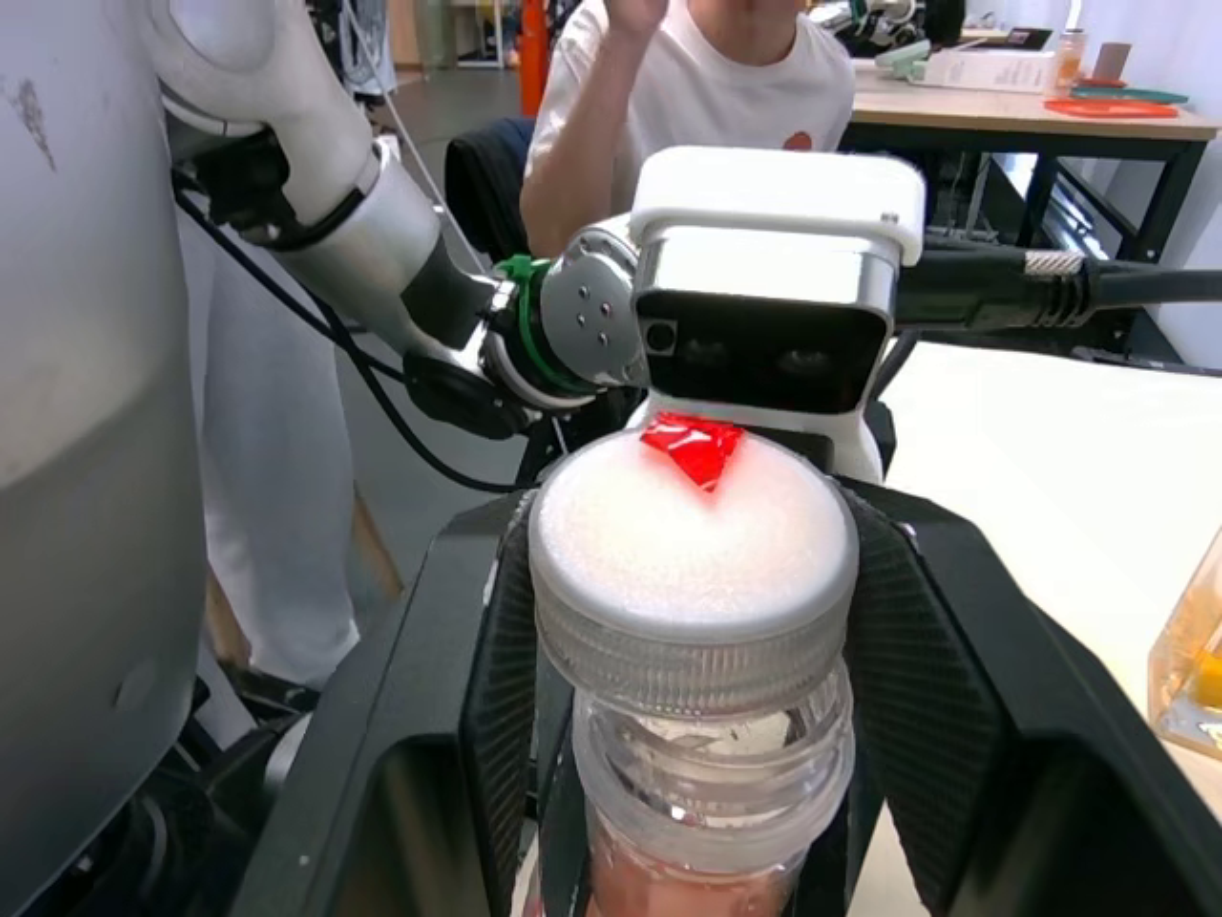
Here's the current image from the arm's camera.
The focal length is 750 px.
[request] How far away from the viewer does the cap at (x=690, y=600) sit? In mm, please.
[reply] From the lens, the cap at (x=690, y=600) is about 74 mm away.
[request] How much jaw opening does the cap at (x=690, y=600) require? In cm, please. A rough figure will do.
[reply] The estimated width of the cap at (x=690, y=600) is 3 cm.
